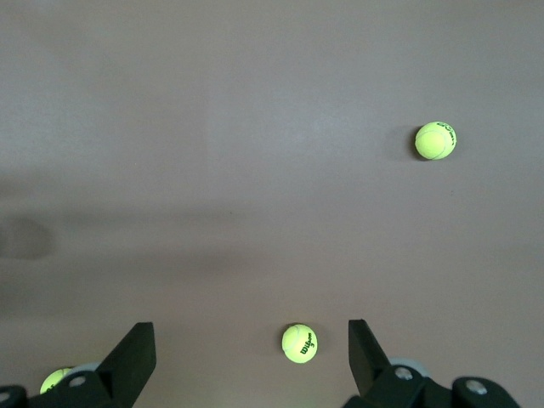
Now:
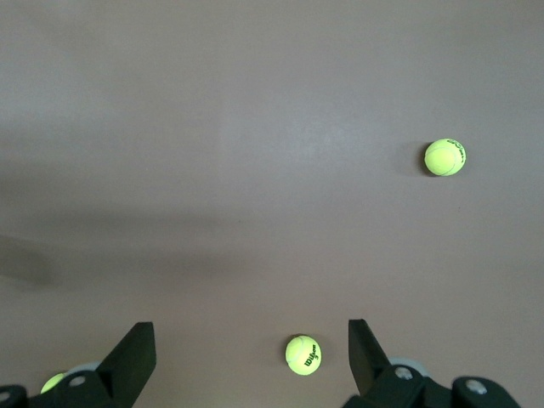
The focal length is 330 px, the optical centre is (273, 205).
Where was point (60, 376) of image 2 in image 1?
[60, 374]
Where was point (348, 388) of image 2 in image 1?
[347, 376]
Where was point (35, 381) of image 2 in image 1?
[34, 381]
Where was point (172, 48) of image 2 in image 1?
[155, 39]
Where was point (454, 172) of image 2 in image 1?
[445, 155]
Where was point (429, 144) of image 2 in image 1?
[419, 127]
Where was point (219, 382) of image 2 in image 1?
[218, 373]
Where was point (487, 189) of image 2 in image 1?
[479, 172]
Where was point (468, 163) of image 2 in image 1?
[459, 146]
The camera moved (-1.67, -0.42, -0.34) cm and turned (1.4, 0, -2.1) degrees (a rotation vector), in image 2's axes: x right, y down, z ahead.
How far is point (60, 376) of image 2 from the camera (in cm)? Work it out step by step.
Match in image 1: (60, 374)
Lens distortion: small
Without the rotation = (60, 374) rotated by (-1.4, 0, 2.1) degrees = (51, 376)
Shift in x = 51 − 60 = -9 px, too small to triangulate
Depth by eye ≈ 62.5 cm
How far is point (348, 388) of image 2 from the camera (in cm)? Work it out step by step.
Match in image 1: (347, 376)
Lens distortion: small
Without the rotation = (347, 376) rotated by (-1.4, 0, 2.1) degrees = (341, 389)
Shift in x = 341 − 348 = -7 px, too small to triangulate
Depth by eye ≈ 67.5 cm
